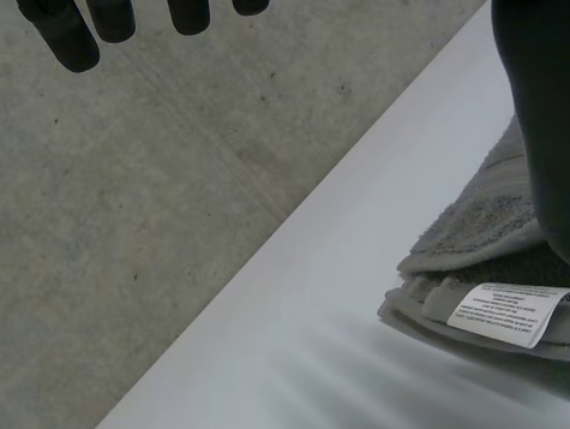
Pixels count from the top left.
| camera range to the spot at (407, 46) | 78.2 cm |
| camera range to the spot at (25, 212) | 57.7 cm |
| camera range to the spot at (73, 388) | 60.3 cm |
